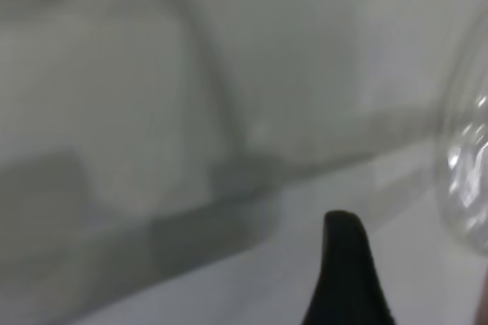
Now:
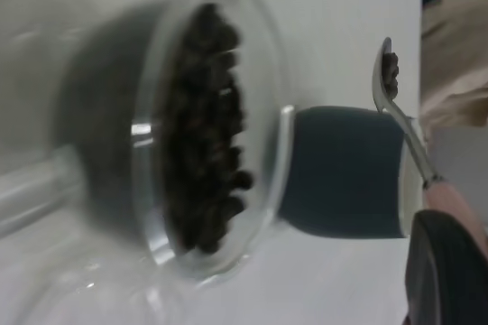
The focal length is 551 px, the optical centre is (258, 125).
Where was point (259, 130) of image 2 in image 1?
out of view
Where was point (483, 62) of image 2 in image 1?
out of view
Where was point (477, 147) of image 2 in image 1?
out of view
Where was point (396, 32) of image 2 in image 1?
out of view
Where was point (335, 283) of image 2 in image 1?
out of view
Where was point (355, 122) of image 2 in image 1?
out of view
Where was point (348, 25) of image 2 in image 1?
out of view
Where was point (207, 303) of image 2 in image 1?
out of view
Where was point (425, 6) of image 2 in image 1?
out of view
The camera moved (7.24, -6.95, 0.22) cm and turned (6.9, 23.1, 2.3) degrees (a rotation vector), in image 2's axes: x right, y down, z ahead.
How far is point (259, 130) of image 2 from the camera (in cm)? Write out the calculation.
Match in image 1: out of view, so can't triangulate
Depth by eye ≈ 37.0 cm
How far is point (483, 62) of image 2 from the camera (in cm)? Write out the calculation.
Match in image 1: out of view, so can't triangulate
Depth by eye ≈ 108.4 cm
